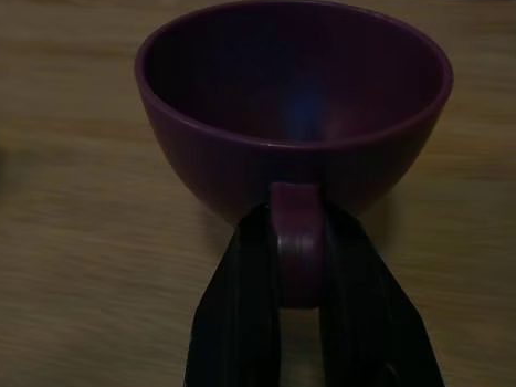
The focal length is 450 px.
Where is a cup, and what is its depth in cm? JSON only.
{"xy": [290, 104], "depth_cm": 18.9}
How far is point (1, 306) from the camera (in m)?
0.167
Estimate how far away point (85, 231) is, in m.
0.193
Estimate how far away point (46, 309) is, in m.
0.165
